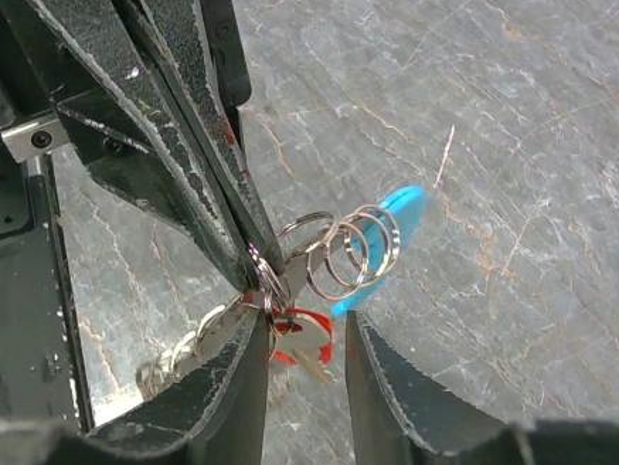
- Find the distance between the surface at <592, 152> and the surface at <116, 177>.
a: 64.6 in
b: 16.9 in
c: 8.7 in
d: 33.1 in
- b: 16.9 in
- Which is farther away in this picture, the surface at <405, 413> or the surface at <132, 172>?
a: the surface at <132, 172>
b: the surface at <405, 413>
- a: the surface at <132, 172>
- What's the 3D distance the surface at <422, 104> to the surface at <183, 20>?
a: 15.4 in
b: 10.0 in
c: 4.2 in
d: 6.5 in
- a: 15.4 in
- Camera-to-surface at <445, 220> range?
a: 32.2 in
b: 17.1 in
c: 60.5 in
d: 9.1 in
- b: 17.1 in
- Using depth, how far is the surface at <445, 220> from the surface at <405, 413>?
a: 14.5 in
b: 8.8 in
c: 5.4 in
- a: 14.5 in
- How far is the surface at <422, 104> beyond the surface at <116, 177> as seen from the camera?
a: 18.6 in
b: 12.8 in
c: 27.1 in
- b: 12.8 in
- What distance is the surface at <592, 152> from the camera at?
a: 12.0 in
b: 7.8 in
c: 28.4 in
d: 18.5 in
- d: 18.5 in
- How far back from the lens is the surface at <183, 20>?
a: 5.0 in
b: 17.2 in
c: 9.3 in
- a: 5.0 in
